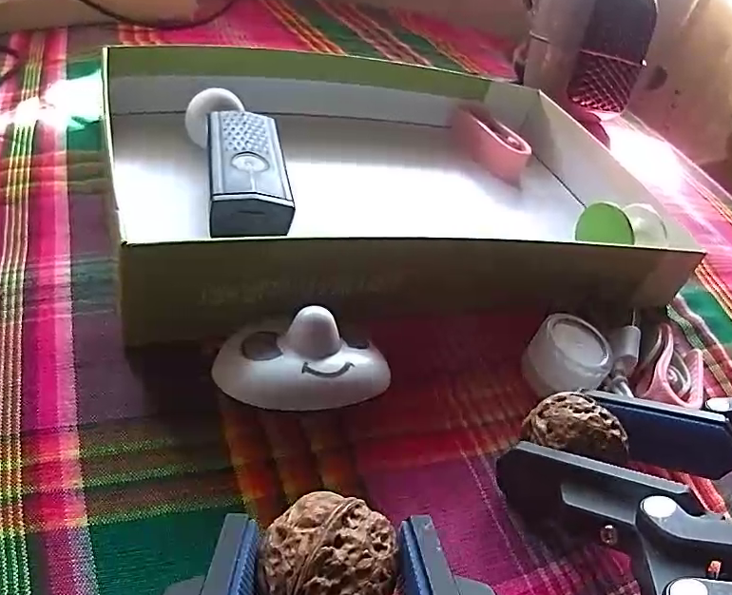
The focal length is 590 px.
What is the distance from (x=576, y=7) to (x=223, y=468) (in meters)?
0.381

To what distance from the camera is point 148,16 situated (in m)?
0.363

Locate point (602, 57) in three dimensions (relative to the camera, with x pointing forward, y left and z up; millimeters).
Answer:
(384, -174, 182)

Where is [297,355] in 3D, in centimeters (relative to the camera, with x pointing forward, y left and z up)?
(13.7, 1.6, -1.4)

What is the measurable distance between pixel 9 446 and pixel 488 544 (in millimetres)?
122

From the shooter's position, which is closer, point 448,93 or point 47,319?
point 47,319

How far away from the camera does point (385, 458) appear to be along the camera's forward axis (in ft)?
0.485

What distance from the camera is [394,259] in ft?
0.540

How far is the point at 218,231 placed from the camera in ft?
0.592

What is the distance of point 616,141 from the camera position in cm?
44.0

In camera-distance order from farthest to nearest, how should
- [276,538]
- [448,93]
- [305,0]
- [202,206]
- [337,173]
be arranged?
[305,0] > [448,93] > [337,173] > [202,206] > [276,538]

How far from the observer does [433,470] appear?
150 millimetres

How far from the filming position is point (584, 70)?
38.4cm

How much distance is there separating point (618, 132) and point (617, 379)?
35.5 cm

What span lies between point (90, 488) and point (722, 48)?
0.890 metres

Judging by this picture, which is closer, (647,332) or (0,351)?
(0,351)

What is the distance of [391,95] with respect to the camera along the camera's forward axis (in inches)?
11.50

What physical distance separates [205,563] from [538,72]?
1.297 feet

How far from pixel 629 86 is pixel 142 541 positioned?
46.7 centimetres

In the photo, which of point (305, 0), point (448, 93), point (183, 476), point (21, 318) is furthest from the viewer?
point (305, 0)

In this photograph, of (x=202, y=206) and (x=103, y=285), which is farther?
(x=202, y=206)

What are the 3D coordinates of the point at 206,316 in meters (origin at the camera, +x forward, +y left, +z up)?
(0.152, 0.042, -0.004)

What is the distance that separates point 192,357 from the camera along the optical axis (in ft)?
0.507
